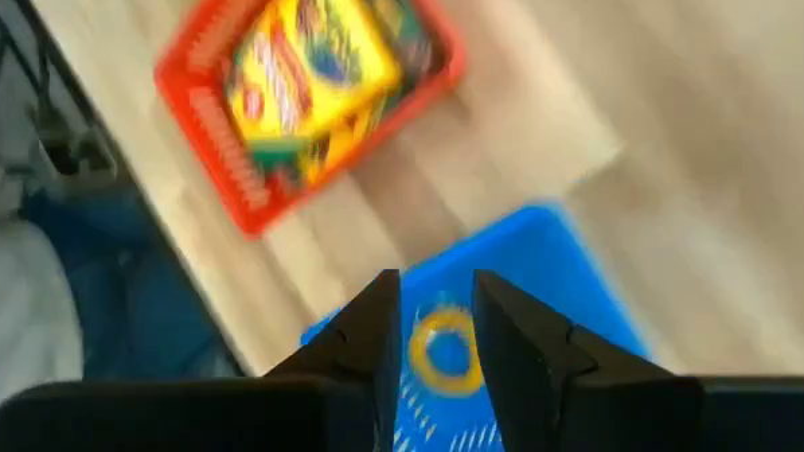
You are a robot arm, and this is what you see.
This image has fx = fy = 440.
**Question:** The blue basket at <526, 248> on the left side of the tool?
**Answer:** no

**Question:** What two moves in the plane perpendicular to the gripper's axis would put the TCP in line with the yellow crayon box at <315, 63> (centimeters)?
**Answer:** left 5.3 cm and up 4.8 cm

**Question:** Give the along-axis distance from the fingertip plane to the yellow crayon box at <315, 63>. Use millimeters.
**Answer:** 127 mm

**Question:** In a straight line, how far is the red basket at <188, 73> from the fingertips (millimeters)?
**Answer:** 215 mm

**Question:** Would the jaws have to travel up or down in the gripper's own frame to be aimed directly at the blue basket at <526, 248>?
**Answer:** down

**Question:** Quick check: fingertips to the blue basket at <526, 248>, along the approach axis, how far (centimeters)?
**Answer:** 10.7 cm

